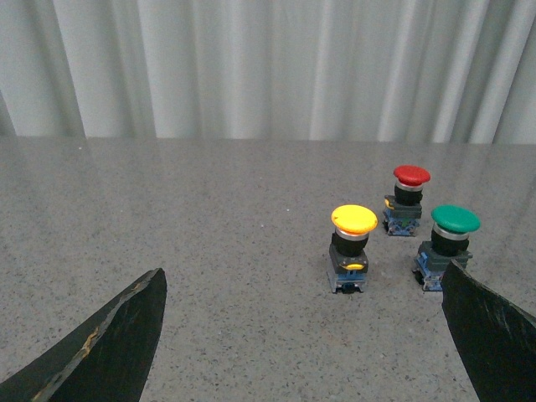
the red button at 410,175 left-right offset from the gripper axis:
right 14.3 centimeters
the red button at 410,175 distance from lens:
35.3 centimeters
end effector tip to the green button at 456,219 distance:
23.2 centimeters
the yellow button at 354,219 L-R distance from jaws:
right 6.3 centimeters
remaining end effector advance to the yellow button at 354,219:
15.6 centimeters
